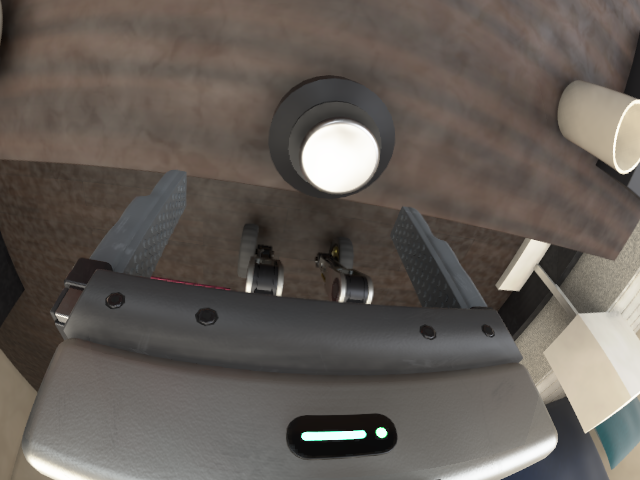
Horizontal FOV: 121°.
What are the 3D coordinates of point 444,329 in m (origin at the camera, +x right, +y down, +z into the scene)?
(0.031, 0.022, 0.069)

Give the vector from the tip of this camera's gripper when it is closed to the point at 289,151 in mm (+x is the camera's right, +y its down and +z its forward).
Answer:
(-12, -53, 83)

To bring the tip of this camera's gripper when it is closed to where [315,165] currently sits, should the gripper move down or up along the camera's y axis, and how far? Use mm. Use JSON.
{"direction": "up", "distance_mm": 36}

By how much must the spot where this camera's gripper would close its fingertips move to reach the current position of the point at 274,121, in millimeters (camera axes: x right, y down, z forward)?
(-25, -78, 81)

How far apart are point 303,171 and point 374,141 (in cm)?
5.6

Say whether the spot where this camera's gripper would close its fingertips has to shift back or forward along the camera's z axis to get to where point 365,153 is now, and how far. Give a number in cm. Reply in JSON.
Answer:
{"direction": "forward", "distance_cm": 6.1}

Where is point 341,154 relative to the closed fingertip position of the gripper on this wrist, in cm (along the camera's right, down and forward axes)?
(2.8, -4.3, 6.0)

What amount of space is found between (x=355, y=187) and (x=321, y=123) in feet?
0.183

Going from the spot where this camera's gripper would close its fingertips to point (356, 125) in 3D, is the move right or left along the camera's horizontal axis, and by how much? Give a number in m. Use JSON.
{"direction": "right", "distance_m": 0.038}

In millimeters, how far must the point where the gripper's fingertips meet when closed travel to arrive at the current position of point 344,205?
1037

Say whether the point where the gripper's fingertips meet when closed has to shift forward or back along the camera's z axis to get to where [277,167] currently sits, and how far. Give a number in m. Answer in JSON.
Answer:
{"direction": "forward", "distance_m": 0.104}

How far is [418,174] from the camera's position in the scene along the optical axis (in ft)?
1.017

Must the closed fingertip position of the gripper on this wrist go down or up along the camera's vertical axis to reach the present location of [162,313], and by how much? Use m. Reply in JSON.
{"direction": "down", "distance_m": 0.033}

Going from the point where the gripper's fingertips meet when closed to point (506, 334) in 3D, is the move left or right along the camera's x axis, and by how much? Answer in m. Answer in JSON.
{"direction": "right", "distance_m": 0.065}

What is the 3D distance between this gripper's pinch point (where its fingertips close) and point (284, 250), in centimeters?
113.7

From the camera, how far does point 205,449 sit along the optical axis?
0.116 ft

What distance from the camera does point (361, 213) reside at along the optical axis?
1204 millimetres

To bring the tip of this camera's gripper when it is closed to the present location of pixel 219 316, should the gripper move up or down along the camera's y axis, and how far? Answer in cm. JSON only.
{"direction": "down", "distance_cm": 3.4}

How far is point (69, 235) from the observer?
111.6 centimetres

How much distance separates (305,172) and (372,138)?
0.055 metres
